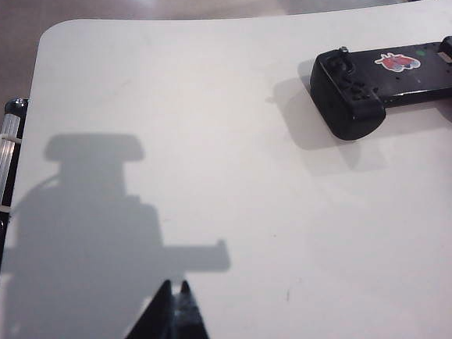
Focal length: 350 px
In this image, is the remote control less than 20cm from the tips of the fingers?

Nope

Ignoring left-right and up-down, how far ahead of the fingers along the gripper's axis is the reddish sticker? Reply in plain English.

Around 34.0cm forward.

Should the end effector go left or right so it's aligned with the reddish sticker? Reply in plain English.

From what I can see, right.

